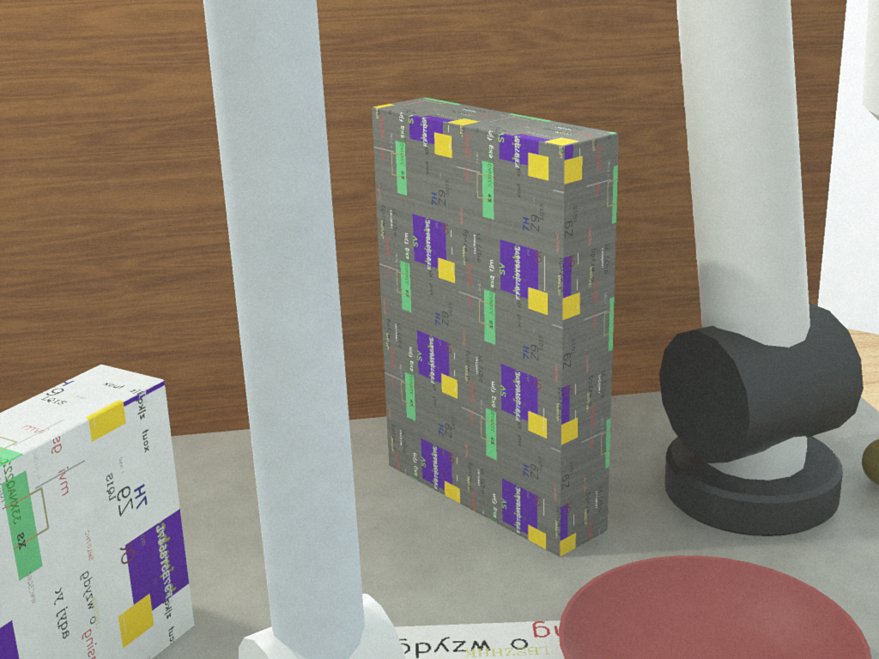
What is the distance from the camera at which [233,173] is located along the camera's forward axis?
470 millimetres

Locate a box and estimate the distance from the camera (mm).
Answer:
(499, 311), 862 mm

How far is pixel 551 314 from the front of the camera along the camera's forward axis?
82.0 centimetres

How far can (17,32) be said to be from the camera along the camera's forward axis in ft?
3.331

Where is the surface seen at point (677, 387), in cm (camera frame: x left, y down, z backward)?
(-18.6, 4.5, -92.7)

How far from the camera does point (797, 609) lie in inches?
30.46

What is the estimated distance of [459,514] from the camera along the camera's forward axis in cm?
94.6

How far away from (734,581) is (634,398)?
1.158 feet

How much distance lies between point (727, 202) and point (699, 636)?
30.9cm

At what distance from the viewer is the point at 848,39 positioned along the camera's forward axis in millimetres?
3371

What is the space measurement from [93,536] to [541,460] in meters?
0.324

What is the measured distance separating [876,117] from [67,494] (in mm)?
580

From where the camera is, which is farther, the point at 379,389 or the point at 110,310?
the point at 379,389

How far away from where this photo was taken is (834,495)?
914mm

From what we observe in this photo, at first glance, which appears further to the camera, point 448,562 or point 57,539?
point 448,562

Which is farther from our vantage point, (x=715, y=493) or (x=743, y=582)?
(x=715, y=493)

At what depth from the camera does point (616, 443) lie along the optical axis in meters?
1.053

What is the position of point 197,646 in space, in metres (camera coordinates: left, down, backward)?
(0.162, 0.213, -0.795)
